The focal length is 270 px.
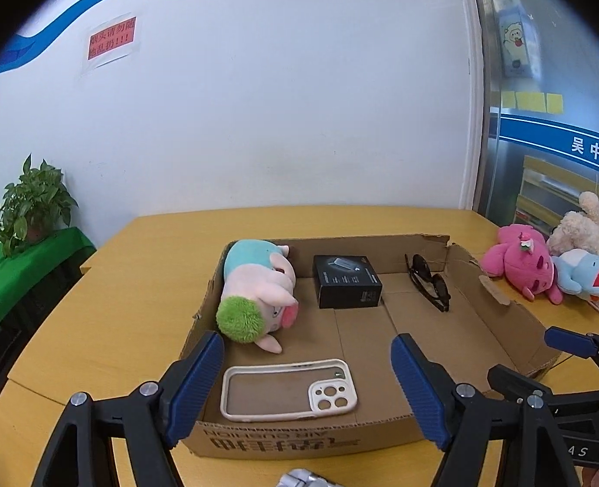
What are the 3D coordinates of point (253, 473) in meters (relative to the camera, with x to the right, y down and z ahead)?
(-0.046, 0.219, 0.183)

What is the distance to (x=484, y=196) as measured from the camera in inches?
36.25

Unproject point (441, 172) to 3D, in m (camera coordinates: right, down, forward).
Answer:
(0.548, -0.287, 0.911)

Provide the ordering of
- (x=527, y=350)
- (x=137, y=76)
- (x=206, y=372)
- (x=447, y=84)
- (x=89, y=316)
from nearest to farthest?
(x=206, y=372)
(x=527, y=350)
(x=89, y=316)
(x=137, y=76)
(x=447, y=84)

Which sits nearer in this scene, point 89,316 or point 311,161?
point 89,316

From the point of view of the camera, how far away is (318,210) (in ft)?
2.90

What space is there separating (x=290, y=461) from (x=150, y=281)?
1.452 feet

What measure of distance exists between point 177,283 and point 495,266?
67.8cm

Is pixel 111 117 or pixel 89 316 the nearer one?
pixel 89 316

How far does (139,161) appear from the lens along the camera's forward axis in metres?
0.81

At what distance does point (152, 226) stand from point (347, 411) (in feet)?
2.63

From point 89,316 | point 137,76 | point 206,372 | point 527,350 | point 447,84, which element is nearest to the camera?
point 206,372

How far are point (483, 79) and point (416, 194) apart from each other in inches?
24.01

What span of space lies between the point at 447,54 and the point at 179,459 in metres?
1.28

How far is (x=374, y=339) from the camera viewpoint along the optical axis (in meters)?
0.35

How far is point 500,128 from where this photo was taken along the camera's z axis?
777 mm

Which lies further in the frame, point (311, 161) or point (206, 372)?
point (311, 161)

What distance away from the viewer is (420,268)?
18.39 inches

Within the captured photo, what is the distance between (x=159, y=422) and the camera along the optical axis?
5.9 cm

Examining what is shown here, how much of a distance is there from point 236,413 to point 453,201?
1.07 metres

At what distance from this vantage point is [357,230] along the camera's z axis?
0.73 m

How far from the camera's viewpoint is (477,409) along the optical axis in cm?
5.7

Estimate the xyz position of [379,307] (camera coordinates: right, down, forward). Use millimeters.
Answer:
(130, 104, 411)
